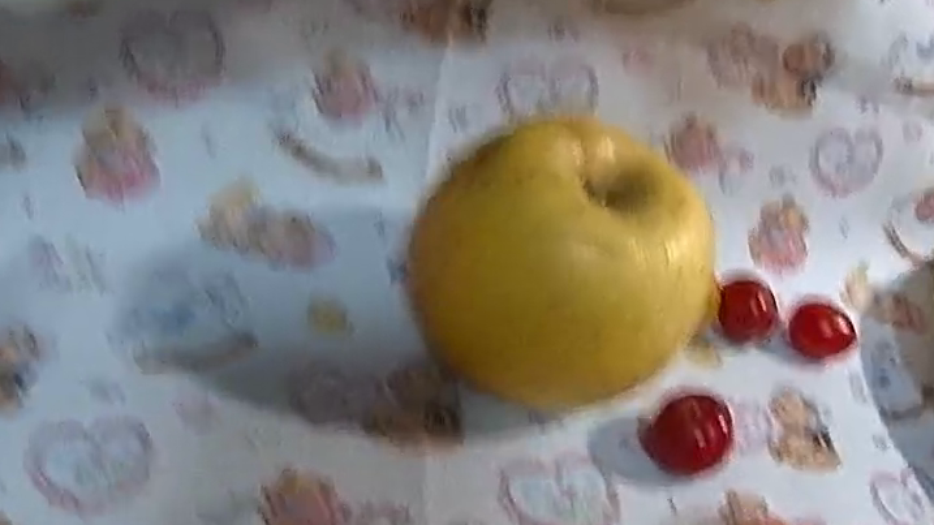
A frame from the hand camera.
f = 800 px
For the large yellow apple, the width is 9 centimetres.
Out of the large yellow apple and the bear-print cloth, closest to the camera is the large yellow apple.
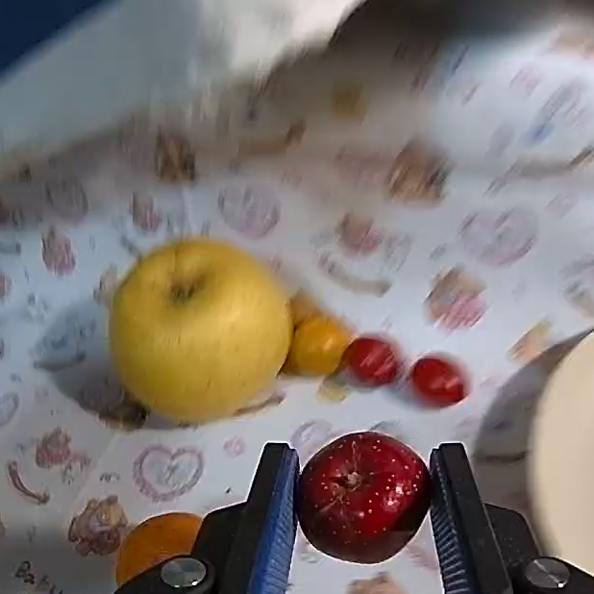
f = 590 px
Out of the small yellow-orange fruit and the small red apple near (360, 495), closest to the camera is the small red apple.
